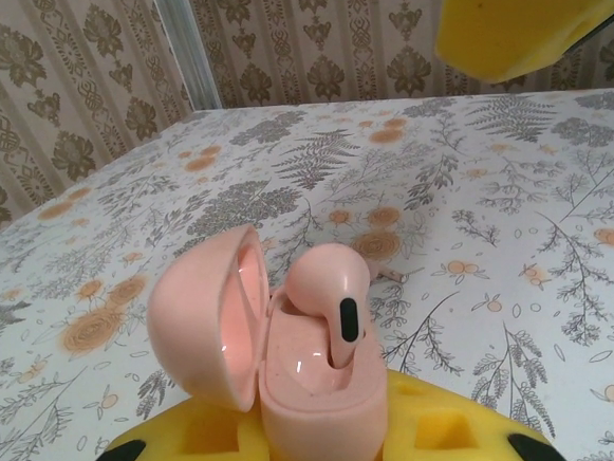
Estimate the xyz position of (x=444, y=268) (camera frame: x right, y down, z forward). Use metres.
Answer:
(0.095, 0.026, 0.282)

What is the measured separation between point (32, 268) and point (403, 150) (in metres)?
0.394

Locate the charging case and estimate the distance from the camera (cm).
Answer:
(315,399), 5.8 cm

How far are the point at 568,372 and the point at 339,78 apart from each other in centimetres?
58.8

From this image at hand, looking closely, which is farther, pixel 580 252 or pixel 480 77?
pixel 580 252

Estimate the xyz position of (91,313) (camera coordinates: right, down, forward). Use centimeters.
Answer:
(-16.8, 6.5, 32.1)

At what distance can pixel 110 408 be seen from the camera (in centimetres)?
24.1

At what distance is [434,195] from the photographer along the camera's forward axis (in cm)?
36.3

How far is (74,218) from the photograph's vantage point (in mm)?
478

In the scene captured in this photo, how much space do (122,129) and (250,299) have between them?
68.5 centimetres

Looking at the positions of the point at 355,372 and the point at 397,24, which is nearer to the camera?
the point at 355,372

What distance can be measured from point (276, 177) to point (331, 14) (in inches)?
12.95

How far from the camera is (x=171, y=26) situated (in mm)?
736

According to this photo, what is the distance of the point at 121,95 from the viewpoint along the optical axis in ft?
2.196

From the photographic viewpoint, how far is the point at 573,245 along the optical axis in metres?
0.274

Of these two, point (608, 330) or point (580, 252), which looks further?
point (580, 252)

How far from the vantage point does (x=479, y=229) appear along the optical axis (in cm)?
30.9

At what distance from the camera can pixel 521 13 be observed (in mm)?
81
